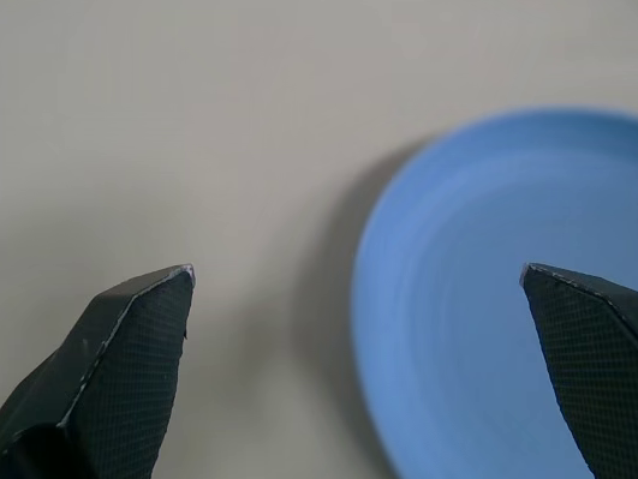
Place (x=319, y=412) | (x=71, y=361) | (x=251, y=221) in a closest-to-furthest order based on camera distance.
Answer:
(x=71, y=361)
(x=319, y=412)
(x=251, y=221)

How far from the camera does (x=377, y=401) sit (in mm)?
148

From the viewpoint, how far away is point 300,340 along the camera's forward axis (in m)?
0.16

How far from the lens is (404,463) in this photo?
139 mm

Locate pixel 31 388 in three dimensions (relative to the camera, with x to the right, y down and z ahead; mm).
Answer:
(-37, 19, 61)

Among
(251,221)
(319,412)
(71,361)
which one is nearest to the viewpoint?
(71,361)

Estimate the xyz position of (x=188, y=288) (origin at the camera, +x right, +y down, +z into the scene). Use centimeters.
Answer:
(-2.7, 1.0, 9.7)

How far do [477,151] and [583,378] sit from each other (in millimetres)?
129

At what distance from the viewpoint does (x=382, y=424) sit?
0.14m

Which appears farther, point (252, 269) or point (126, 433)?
point (252, 269)

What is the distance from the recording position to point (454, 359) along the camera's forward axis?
15.7 centimetres

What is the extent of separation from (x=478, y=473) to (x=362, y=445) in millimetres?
35

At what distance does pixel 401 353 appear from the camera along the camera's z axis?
0.519 ft

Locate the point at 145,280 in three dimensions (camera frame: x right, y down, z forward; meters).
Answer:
(-0.032, 0.008, 0.087)

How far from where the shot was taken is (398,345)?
15.9 cm

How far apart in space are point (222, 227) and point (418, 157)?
79 mm

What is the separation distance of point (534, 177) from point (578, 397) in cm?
13.9

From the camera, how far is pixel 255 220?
18.7 centimetres

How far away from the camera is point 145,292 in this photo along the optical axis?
0.08 m

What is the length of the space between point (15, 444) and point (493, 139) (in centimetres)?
19.0

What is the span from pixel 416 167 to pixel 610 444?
4.78 inches

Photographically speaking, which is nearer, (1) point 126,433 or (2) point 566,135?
(1) point 126,433
